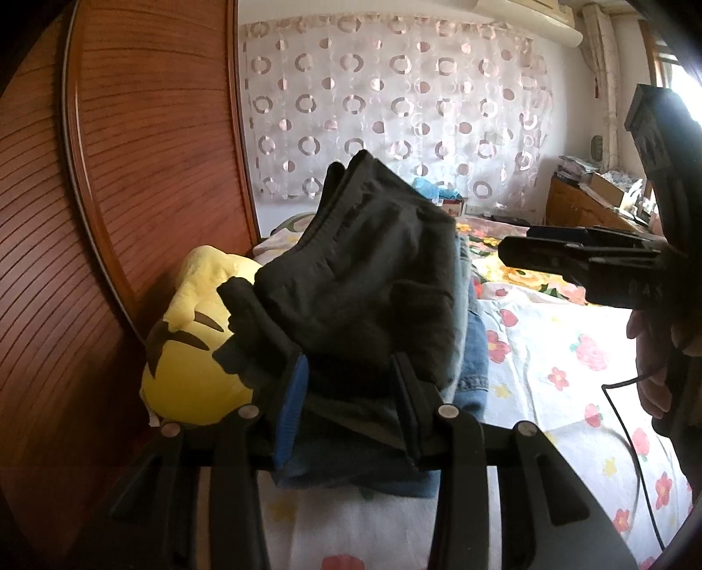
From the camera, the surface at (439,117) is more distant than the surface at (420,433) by 1.4 m.
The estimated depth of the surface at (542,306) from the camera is 0.3 m.
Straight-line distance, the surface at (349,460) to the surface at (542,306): 0.4 m.
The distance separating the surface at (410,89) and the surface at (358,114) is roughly 0.4 m.
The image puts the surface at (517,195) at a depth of 1.7 m.
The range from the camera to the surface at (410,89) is 1.4 m.
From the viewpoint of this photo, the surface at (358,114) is 1.5 m away.
